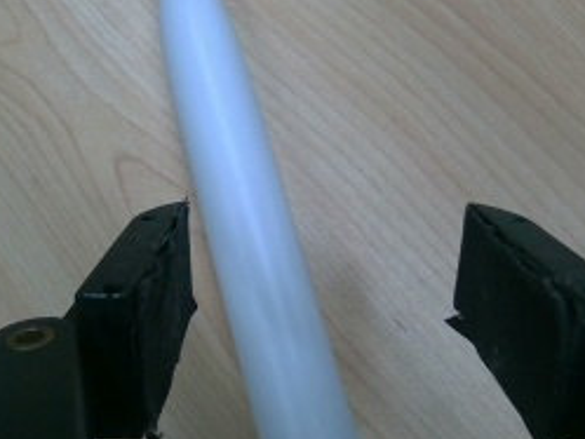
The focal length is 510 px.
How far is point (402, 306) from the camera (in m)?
0.156
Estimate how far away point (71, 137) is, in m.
0.161
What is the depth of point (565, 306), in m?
0.070
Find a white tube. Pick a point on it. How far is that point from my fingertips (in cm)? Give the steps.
Where the fingertips would meet: at (321, 236), depth ≈ 11.2 cm
White tube: at (304, 421), depth ≈ 12.7 cm
Ahead = object depth - fingertip depth = 12.7 - 11.2 = 1.5 cm
Right of the fingertips ≈ -0.3 cm
Down from the fingertips ≈ 4.7 cm
Straight-line distance = √(ahead² + right² + down²) = √(1.5² + (-0.3)² + 4.7²) = 4.9 cm
